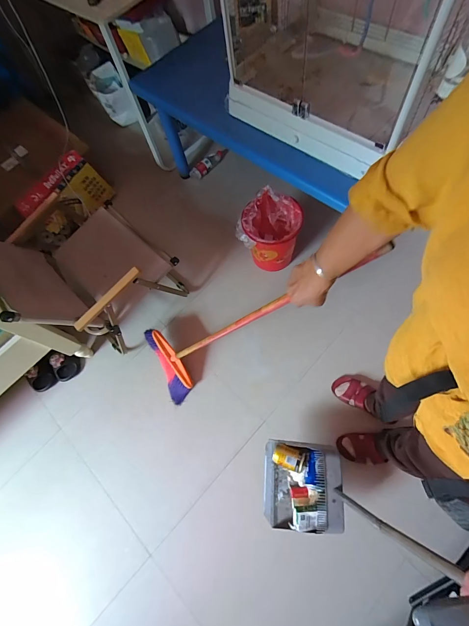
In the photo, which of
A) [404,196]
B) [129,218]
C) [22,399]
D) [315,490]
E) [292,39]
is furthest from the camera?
[129,218]

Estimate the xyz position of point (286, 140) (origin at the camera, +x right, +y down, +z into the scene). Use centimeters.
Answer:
(17.4, -57.5, 99.4)

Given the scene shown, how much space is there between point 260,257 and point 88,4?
1004 mm

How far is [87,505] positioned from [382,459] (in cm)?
110.7

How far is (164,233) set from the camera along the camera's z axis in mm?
1729

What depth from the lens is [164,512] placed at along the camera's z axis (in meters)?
1.091

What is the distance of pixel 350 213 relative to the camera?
1.350 ft

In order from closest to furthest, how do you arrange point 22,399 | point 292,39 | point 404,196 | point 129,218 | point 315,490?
1. point 404,196
2. point 315,490
3. point 292,39
4. point 22,399
5. point 129,218

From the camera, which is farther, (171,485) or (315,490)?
(171,485)

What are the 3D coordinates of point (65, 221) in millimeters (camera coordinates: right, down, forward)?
(-790, -426, 1394)

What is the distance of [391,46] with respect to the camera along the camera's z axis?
1.002 metres

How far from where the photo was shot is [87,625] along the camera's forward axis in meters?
1.006

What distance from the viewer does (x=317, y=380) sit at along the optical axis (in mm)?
1222

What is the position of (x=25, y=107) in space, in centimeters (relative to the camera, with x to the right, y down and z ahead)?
(-99.2, -97.3, 141.3)

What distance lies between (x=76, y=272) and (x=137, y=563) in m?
1.079

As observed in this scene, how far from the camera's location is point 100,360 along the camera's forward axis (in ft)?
4.226

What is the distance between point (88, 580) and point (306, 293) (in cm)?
129.5

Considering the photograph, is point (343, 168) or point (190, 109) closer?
point (343, 168)

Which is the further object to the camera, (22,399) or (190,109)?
(22,399)

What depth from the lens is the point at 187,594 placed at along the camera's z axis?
0.997 meters

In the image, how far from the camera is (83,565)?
109.0 cm

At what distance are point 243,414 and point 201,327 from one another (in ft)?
1.390

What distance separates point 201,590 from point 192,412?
572mm
